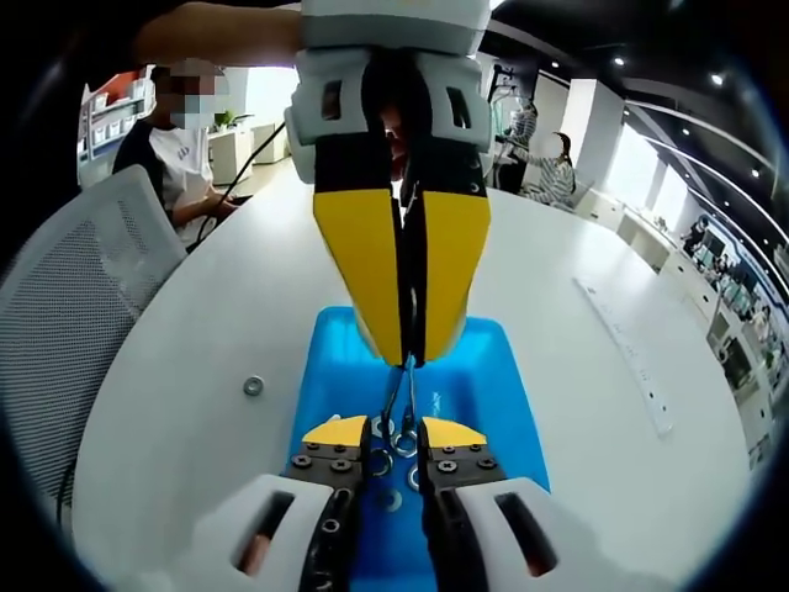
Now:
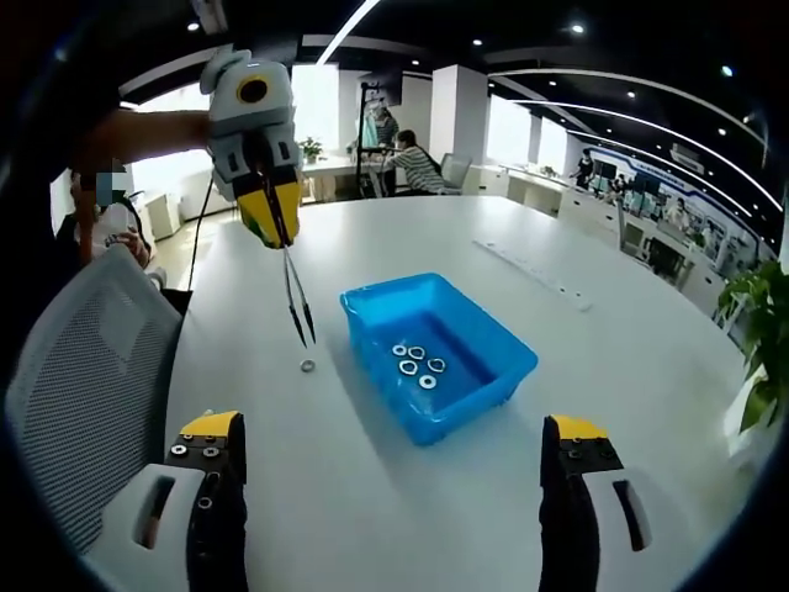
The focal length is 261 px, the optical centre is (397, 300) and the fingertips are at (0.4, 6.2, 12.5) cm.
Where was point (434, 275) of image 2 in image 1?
[496, 326]
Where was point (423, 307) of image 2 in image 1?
[464, 366]
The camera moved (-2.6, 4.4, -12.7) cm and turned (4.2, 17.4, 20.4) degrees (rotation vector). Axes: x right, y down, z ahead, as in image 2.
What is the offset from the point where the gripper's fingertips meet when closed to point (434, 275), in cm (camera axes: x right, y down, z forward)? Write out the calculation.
Match in image 1: (496, 326)
Lens distortion: small
With the camera's turn undone = (496, 326) rotated by (-4.2, -17.4, -20.4) degrees = (420, 322)
Shift in y = 322 - 275 = 47 px
Pixels from centre = 322 - 300 = 22 px
Depth = (focal length * move down - pixels from centre * move ahead) / shift = (261 * 4.4 - 22 * (-12.7)) / 47 = (1148.4 - (-279.4)) / 47 = 1427.8 / 47 = 30.4 cm
Right of the camera = (x - centre x) * depth / focal length = (434 - 397) * 30.4 / 261 = 4.3 cm
Down from the camera = (y - centre y) * depth / focal length = (275 - 300) * 30.4 / 261 = -2.9 cm
Offset = (right, down, depth) - fingertips = (4.3, -2.9, 30.4) - (0.4, 6.2, 12.5) = (3.9, -9.1, 17.9) cm
Between the fingers? no
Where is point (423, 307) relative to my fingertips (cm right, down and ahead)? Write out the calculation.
Match in image 1: (464, 366)
Lens distortion: small
With the camera's turn undone = (464, 366) rotated by (-4.2, -17.4, -20.4) degrees = (407, 370)
Shift in y = 370 - 307 = 63 px
Pixels from centre = 370 - 300 = 70 px
Depth = (focal length * move down - pixels from centre * move ahead) / shift = (261 * 4.4 - 70 * (-12.7)) / 63 = (1148.4 - (-889)) / 63 = 2037.4 / 63 = 32.3 cm
Right of the camera = (x - centre x) * depth / focal length = (423 - 397) * 32.3 / 261 = 3.2 cm
Down from the camera = (y - centre y) * depth / focal length = (307 - 300) * 32.3 / 261 = 0.9 cm
Offset = (right, down, depth) - fingertips = (3.2, 0.9, 32.3) - (0.4, 6.2, 12.5) = (2.8, -5.3, 19.8) cm
Between the fingers? no
